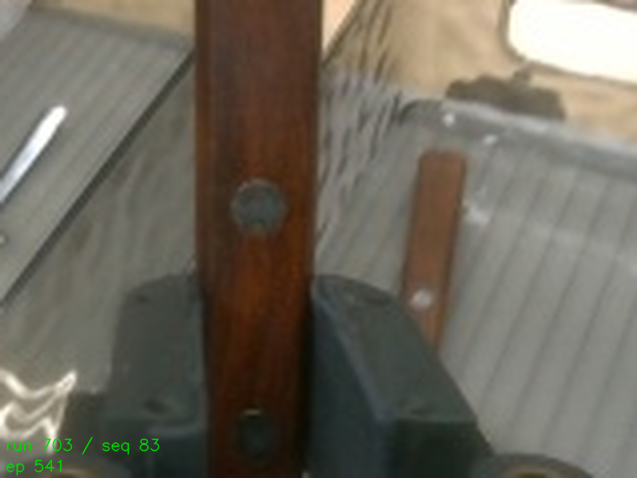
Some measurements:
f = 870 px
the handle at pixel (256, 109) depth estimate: 83 millimeters
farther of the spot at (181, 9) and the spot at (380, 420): the spot at (181, 9)
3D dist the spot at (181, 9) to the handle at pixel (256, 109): 310 millimeters
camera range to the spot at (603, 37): 297 millimeters
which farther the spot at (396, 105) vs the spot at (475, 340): the spot at (396, 105)
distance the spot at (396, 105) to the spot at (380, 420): 276 millimeters
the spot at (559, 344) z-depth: 287 millimeters
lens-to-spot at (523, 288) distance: 299 millimeters
